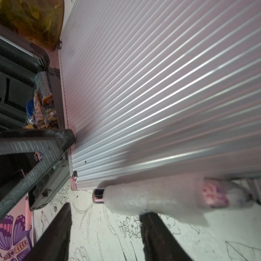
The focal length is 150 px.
- Tell me the distance from the camera to the silvery ribbed case near column 183, row 91. Reply in plain English.
- Somewhere near 3.1 inches.
- How far does the camera sit from point column 94, row 72? Reply in plain English.
- Close to 5.4 inches.
- What's the length of the vector from the silvery ribbed case near column 183, row 91 to point column 29, row 87? Reply in plain English.
- Approximately 17.0 inches.
